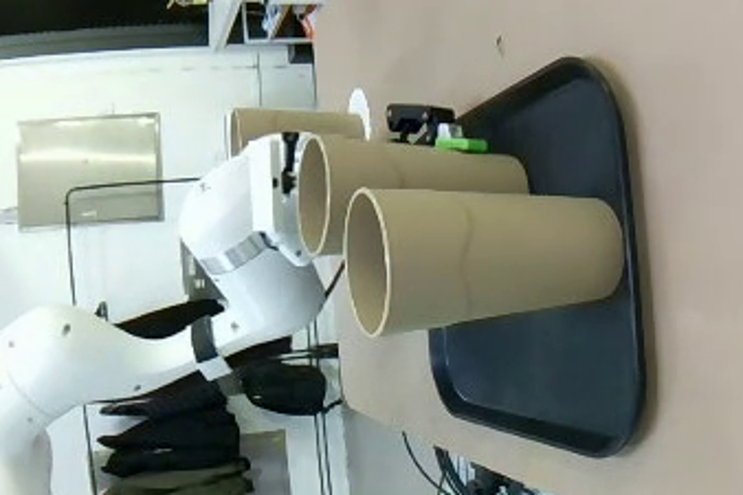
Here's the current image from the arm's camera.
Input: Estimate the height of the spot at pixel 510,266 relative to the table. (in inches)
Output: 3.4
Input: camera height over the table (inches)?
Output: 11.6
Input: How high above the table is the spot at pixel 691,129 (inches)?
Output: 0.0
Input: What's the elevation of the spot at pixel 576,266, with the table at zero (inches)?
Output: 1.5
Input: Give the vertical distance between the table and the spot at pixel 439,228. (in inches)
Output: 5.1
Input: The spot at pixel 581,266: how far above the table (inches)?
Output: 1.3
